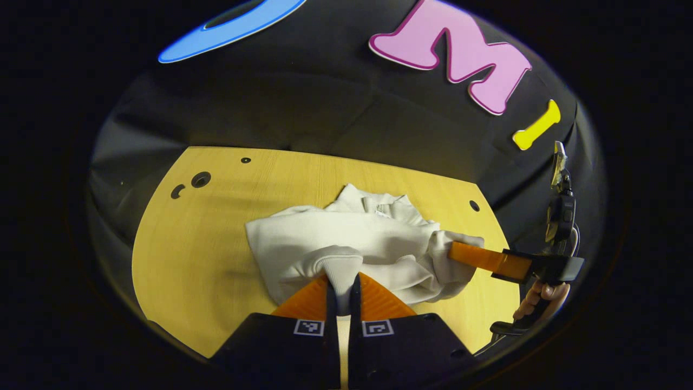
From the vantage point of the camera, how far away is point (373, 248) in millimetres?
302

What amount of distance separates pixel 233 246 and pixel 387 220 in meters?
0.303

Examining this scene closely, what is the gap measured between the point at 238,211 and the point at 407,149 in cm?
41.4

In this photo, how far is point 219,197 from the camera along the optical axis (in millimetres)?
301

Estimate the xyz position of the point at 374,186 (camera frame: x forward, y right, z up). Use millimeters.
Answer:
(428, 75, 38)

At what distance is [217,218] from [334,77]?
354 millimetres

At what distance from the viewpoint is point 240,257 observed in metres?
0.242

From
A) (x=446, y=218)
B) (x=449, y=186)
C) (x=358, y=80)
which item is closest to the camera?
(x=358, y=80)

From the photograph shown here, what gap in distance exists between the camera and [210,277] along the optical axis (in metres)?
0.198

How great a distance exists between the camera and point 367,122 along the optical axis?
1.008 ft

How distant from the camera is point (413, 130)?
32.5 cm

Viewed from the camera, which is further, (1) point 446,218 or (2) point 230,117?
(1) point 446,218

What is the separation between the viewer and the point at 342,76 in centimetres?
20.5

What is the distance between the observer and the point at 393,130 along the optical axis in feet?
1.085

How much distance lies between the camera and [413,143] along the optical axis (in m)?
0.370

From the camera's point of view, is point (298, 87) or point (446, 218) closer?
point (298, 87)

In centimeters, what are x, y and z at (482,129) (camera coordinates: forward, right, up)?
(28.7, 33.0, 19.2)

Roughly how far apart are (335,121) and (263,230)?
26.6cm

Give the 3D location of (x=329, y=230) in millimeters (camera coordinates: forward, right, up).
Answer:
(299, -28, -62)

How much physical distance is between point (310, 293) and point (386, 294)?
0.051 metres

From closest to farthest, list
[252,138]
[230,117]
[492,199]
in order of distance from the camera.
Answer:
1. [230,117]
2. [252,138]
3. [492,199]

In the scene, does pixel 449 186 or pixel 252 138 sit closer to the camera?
pixel 252 138

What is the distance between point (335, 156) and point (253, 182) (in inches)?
8.60
